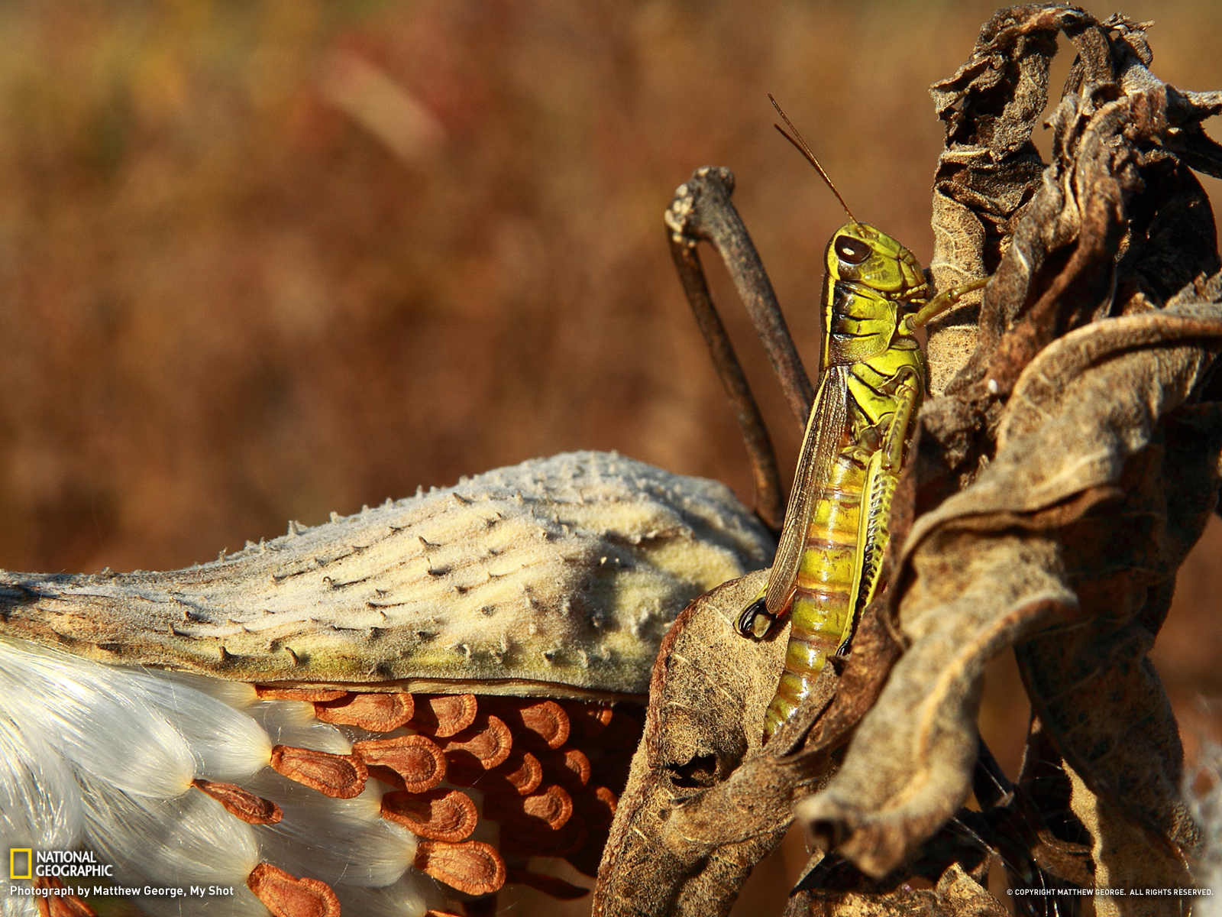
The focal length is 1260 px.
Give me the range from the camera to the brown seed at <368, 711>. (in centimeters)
It's 9.1 centimeters away.
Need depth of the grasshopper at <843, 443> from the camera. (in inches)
That's 4.0 inches.
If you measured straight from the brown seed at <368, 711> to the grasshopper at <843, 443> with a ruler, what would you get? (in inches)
I'd say 1.7 inches.
